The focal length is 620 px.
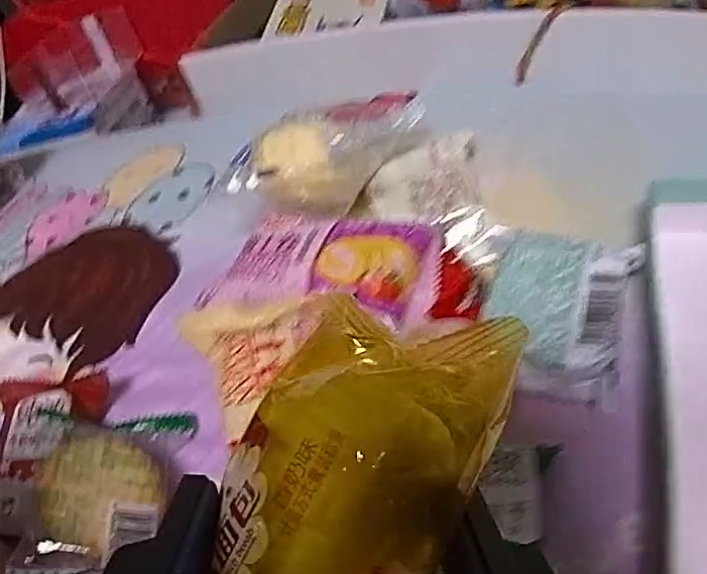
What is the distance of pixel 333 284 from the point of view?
24.6 cm

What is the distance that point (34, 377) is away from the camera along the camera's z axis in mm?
291

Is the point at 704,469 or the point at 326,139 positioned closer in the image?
the point at 704,469

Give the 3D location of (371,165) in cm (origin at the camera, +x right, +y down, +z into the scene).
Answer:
(0.9, -6.0, 30.5)

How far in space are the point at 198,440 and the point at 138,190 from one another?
0.209 metres

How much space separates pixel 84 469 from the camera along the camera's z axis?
210 mm

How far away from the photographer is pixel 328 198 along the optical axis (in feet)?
0.953

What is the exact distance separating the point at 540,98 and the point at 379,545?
331 millimetres

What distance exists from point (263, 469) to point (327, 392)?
0.66 inches

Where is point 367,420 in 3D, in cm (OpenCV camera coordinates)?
(0.2, 2.1, 9.6)

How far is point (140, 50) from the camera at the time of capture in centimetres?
56.9

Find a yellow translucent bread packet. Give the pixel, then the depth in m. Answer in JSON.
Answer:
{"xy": [351, 545], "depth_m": 0.093}

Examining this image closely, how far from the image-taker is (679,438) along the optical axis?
193 millimetres

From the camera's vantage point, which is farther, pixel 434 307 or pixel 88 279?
pixel 88 279

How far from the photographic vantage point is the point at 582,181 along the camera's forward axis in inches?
11.75

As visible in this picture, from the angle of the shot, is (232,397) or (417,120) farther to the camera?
(417,120)

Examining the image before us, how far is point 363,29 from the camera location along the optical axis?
395 millimetres

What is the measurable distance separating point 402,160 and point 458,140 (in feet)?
0.103
